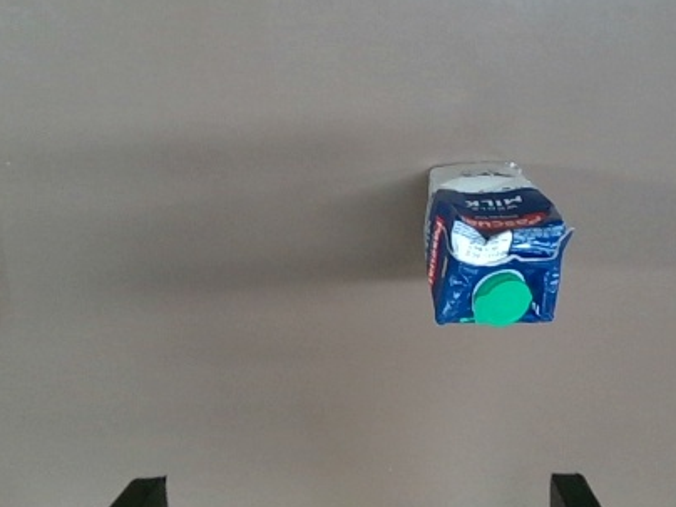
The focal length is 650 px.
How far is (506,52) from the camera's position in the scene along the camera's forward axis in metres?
0.502

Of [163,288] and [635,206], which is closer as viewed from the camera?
[635,206]

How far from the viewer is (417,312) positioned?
0.580 metres

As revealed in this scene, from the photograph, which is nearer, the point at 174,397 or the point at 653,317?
the point at 653,317

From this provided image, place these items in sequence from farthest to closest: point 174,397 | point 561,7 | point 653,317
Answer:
point 174,397 → point 653,317 → point 561,7

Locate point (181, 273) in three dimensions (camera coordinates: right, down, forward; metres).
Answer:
(-0.137, 0.018, 0.590)

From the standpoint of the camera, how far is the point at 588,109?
20.03 inches

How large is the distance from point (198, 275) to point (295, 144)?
0.148 meters

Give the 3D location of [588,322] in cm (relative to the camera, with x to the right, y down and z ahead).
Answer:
(22.6, 6.2, 56.6)

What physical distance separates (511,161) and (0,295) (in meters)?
0.470

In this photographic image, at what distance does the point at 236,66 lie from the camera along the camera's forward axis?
528mm

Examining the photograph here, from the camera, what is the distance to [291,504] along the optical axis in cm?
66.0

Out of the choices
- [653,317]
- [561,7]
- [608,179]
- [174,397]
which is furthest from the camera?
[174,397]

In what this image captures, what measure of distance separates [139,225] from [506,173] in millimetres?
316

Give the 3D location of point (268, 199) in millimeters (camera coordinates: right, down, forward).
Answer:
(-58, -46, 561)

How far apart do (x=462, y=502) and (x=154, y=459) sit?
309 mm

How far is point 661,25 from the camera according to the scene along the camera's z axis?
1.582 ft

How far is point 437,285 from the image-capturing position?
1.259 ft

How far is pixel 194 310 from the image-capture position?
601mm

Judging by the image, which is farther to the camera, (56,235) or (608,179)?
(56,235)

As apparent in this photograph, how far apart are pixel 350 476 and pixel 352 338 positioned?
0.150 meters

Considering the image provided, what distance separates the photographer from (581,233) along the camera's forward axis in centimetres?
54.2

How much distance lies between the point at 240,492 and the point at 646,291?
43.9cm
